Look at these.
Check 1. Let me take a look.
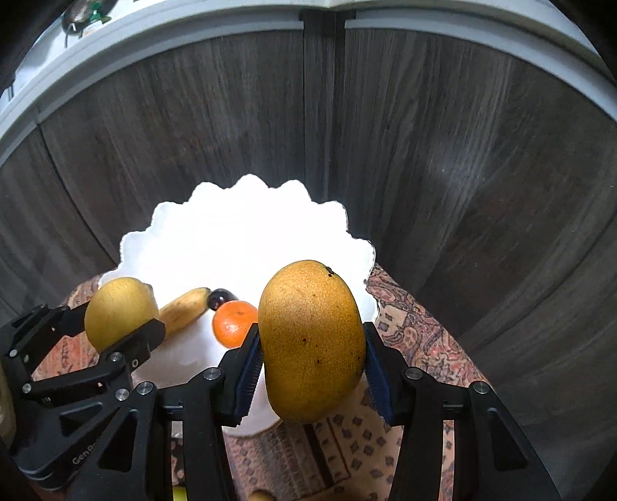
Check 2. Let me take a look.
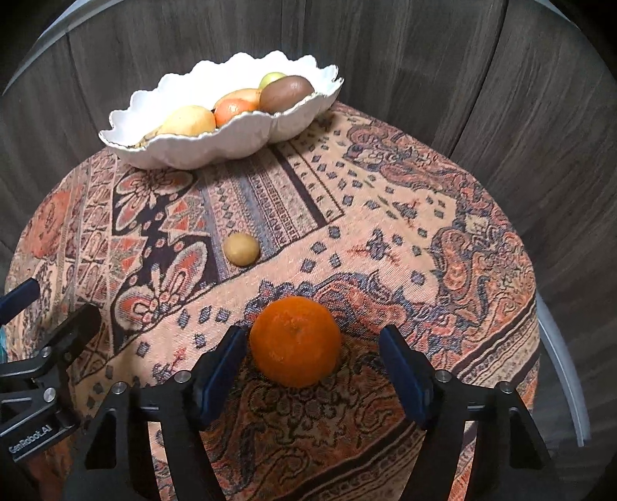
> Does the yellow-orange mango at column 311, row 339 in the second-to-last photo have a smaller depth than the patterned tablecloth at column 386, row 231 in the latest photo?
yes
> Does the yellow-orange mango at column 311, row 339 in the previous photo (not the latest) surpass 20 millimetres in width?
yes
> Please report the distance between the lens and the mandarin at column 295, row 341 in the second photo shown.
101 millimetres
